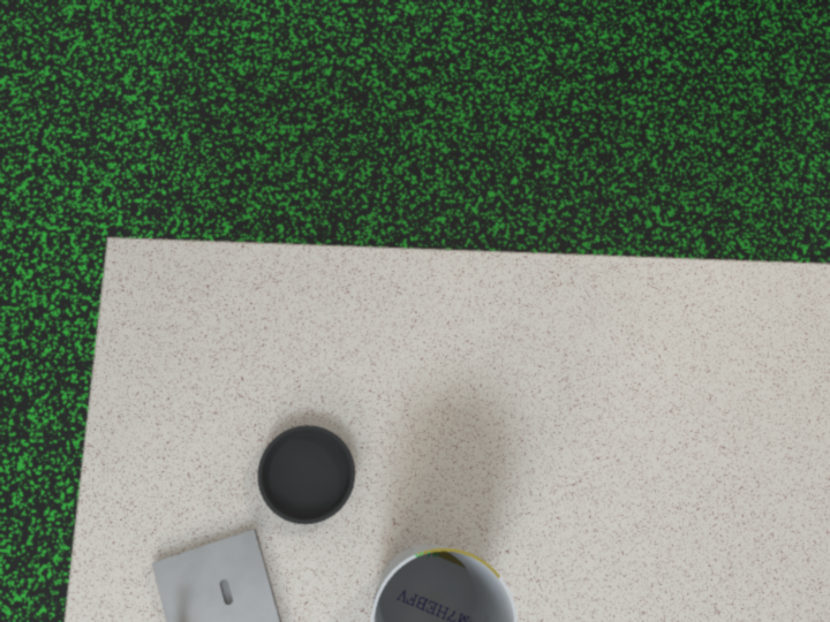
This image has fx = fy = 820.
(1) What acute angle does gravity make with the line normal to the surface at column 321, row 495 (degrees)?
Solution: around 0 degrees
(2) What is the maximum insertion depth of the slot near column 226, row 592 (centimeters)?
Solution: around 0.8 cm
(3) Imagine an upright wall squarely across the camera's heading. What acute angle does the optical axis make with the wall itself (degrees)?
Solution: around 14 degrees
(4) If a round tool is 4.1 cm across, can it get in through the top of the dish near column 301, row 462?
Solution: yes
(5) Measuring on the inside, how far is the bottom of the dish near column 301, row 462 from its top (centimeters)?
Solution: around 1.4 cm
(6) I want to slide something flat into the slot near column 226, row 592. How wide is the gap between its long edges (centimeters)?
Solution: around 0.7 cm
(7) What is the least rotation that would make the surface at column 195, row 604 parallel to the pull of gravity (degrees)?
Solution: around 90 degrees
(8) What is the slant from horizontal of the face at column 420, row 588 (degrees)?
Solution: around 0 degrees
